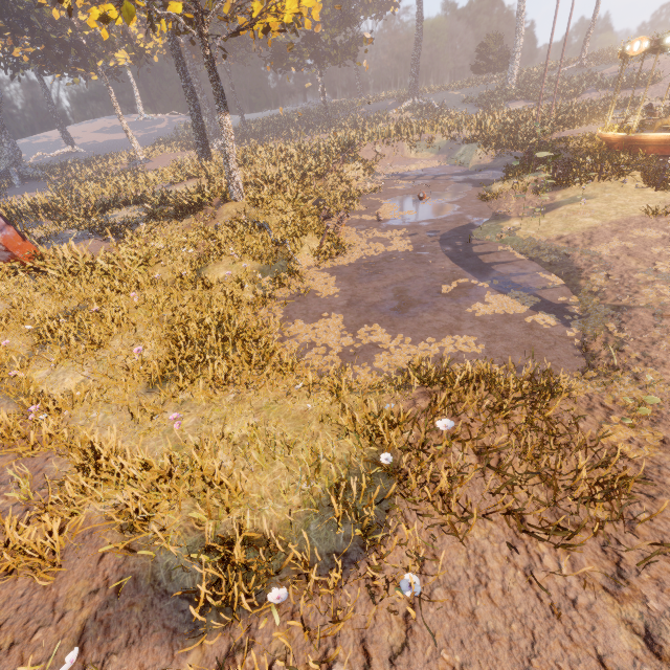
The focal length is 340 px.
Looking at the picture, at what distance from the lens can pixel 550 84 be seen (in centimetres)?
4078

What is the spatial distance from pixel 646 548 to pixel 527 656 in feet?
5.80

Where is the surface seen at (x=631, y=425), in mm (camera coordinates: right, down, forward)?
(4402, 1343, 4969)

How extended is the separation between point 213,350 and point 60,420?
122 inches

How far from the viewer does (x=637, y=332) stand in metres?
6.33

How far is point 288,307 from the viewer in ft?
31.6

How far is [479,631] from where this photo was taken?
3.05 m

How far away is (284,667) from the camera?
2.93 metres

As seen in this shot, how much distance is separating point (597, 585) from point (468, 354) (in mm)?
4230

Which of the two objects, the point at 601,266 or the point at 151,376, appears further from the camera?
the point at 601,266

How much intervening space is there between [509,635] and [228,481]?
11.3 feet

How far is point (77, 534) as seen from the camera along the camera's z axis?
425 centimetres

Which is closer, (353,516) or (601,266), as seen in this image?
(353,516)

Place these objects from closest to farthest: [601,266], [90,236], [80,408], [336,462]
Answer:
[336,462]
[80,408]
[601,266]
[90,236]

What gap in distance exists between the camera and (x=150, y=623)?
332 cm

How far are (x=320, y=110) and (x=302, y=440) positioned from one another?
6764 cm

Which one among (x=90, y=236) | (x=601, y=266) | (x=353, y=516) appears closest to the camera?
(x=353, y=516)

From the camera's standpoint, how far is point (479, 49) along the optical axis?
44406 mm

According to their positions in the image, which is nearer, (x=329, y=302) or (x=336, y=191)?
(x=329, y=302)

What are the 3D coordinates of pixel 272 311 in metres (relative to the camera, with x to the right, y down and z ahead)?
(-1.76, -0.67, 9.49)

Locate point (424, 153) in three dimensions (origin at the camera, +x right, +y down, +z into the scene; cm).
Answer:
(761, -1545, 2850)

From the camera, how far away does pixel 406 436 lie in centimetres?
464

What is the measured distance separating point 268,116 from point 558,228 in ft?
205
